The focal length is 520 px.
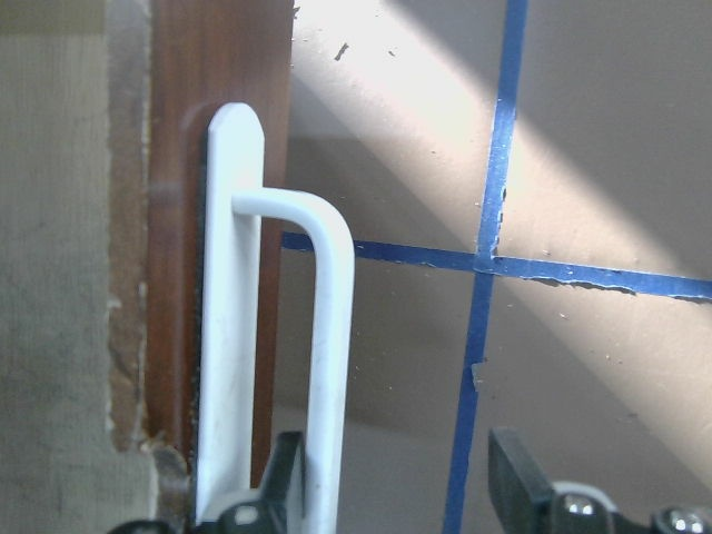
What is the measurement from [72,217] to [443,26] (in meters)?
0.202

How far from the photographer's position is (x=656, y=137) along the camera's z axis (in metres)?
0.245

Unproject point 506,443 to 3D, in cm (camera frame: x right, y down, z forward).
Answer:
(4.2, 4.9, 14.4)

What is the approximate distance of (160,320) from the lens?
122mm

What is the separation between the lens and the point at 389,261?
0.940 ft

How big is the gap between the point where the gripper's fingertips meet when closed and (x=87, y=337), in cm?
10.7

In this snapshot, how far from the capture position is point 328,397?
0.435 ft

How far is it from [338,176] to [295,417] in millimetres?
146

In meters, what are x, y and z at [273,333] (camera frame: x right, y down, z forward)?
(-0.029, 0.022, 0.177)

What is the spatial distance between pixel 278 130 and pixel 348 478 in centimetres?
21.8

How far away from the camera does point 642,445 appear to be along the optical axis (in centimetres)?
26.0

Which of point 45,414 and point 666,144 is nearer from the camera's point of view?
point 45,414

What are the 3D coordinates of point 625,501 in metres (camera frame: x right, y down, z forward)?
(0.138, 0.120, 0.265)

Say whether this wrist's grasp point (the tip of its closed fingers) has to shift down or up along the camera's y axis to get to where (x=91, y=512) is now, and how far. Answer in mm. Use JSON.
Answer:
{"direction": "down", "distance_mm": 23}

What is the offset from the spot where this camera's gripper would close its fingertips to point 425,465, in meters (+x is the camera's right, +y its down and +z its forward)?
(0.026, 0.053, 0.131)

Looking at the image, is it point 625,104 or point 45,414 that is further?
point 625,104

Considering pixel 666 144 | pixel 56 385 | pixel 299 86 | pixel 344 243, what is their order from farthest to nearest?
pixel 299 86 → pixel 666 144 → pixel 56 385 → pixel 344 243

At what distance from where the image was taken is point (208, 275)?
0.135 metres

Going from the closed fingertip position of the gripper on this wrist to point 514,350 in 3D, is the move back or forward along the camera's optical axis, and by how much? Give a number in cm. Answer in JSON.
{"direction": "forward", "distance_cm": 11.2}

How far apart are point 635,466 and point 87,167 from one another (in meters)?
0.281

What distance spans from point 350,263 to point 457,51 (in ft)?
0.601

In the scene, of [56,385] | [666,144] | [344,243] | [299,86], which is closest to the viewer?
[344,243]

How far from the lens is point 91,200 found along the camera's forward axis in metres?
0.163

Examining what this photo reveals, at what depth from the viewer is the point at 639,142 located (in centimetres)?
24.8

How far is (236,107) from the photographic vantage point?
135 mm

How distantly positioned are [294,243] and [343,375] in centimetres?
17.5
